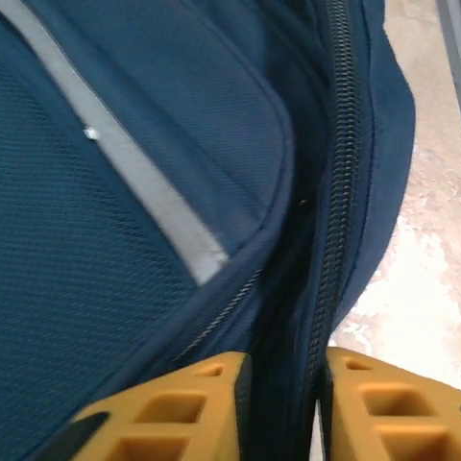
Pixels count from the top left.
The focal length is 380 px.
The bag at (192, 162) sits 59 mm from the gripper's fingertips.
